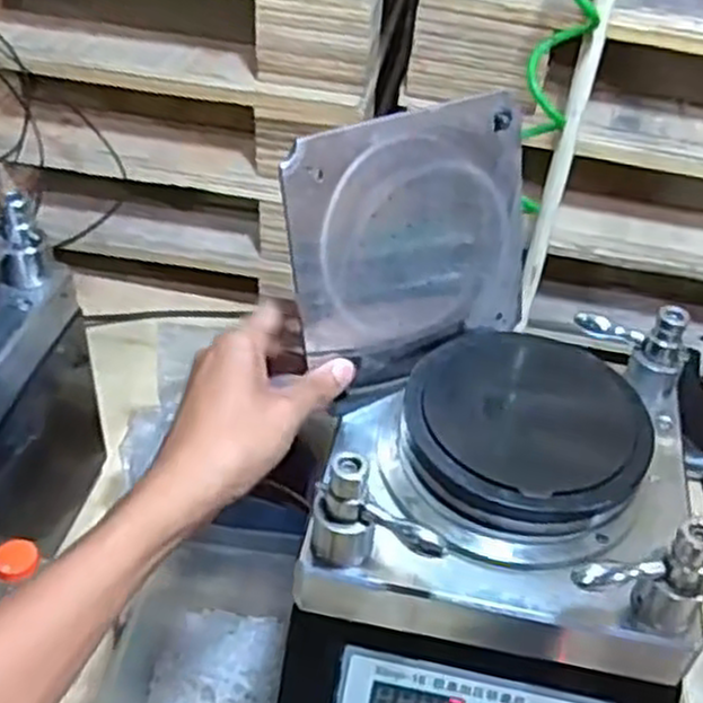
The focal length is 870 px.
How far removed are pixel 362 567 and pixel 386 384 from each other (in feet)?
0.443

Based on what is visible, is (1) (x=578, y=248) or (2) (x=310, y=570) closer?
(2) (x=310, y=570)

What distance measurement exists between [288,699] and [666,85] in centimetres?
81.7

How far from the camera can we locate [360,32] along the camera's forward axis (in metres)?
0.907

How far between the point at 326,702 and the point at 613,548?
0.183 meters

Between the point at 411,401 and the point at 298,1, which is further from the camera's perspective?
the point at 298,1

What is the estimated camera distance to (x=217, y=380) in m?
0.470

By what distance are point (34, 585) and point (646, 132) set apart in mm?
766

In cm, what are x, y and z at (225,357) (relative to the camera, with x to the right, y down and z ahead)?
(-6.8, 0.3, 48.0)

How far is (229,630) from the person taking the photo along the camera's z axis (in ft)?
2.227

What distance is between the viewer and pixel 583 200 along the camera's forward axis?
1115 millimetres

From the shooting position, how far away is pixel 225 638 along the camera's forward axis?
2.210 feet

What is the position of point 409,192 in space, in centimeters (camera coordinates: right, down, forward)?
(3.5, -9.4, 51.3)

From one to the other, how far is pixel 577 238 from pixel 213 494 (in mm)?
677

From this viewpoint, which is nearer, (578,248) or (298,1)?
(298,1)

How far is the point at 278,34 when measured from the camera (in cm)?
91.9

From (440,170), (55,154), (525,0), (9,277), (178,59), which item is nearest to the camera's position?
(440,170)

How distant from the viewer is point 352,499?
0.442 m

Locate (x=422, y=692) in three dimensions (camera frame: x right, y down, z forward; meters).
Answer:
(0.040, 0.191, 0.483)

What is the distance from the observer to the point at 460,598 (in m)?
0.457

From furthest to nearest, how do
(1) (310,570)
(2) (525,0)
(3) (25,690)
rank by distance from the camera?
1. (2) (525,0)
2. (1) (310,570)
3. (3) (25,690)

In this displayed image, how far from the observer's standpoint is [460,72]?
88.4cm

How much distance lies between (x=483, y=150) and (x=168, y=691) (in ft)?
1.447
